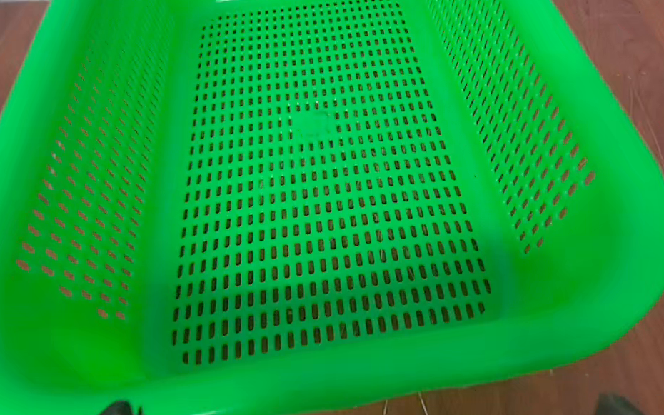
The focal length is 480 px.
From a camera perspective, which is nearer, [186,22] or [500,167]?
[500,167]

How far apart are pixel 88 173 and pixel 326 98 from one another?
154mm

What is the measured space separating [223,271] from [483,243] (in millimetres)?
143

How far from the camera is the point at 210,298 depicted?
26.4 centimetres

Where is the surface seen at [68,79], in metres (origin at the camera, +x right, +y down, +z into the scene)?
(-0.123, -0.057, 0.231)

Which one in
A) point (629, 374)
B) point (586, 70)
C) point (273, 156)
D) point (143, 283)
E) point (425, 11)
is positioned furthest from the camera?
point (425, 11)

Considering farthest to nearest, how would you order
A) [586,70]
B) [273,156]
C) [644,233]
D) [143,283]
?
[273,156], [143,283], [586,70], [644,233]

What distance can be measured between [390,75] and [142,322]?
212 millimetres

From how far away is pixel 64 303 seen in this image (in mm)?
208

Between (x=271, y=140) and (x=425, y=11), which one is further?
(x=425, y=11)

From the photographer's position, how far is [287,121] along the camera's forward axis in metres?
0.323

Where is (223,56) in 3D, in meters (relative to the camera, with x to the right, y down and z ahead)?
(-0.081, -0.107, 0.358)

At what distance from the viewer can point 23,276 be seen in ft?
0.618

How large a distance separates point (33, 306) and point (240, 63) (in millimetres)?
214

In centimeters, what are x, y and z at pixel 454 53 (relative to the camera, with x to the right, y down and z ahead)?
(8.4, -9.9, 31.5)

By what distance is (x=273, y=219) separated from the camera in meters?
0.290

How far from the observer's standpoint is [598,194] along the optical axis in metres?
0.184

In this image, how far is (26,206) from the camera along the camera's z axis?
0.196 m

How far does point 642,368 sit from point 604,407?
181 mm

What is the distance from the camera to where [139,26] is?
31.3 centimetres

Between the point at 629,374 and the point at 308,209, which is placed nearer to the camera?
the point at 629,374

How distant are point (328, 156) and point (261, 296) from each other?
0.092 metres

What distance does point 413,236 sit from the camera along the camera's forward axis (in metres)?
0.277
